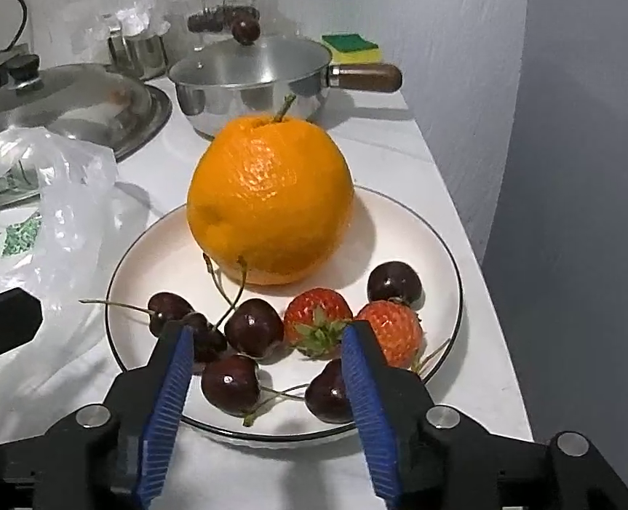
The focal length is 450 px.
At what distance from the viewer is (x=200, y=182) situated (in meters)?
0.224

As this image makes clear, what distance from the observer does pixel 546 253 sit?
468mm

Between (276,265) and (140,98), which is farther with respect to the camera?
(140,98)

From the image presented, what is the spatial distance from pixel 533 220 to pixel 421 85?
1.075ft

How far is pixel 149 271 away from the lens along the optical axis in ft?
0.837

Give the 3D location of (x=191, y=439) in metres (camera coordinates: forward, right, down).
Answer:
(0.195, -0.056, 0.089)

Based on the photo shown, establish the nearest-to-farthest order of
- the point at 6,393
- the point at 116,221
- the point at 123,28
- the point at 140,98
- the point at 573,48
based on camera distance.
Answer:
the point at 6,393, the point at 116,221, the point at 573,48, the point at 140,98, the point at 123,28

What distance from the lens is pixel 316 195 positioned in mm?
215

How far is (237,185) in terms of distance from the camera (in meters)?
0.212

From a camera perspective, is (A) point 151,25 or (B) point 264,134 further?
(A) point 151,25

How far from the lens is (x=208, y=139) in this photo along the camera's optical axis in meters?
0.428

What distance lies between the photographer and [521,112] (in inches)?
19.35

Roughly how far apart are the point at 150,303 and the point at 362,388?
15.7 cm

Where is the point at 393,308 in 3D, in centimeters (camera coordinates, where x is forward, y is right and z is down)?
(20.2, 3.6, 2.5)

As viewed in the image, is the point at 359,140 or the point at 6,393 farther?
the point at 359,140

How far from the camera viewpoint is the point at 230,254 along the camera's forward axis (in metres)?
0.225

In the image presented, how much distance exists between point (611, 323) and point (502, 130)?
0.506 m

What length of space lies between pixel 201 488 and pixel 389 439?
135 mm

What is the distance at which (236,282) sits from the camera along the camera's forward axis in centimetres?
26.1

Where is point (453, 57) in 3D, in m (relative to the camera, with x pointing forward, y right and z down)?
(0.666, 0.239, -0.320)

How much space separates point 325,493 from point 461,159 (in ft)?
2.381

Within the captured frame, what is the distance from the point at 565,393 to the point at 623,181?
0.238 meters

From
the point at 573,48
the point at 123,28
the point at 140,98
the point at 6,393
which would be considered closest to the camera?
the point at 6,393
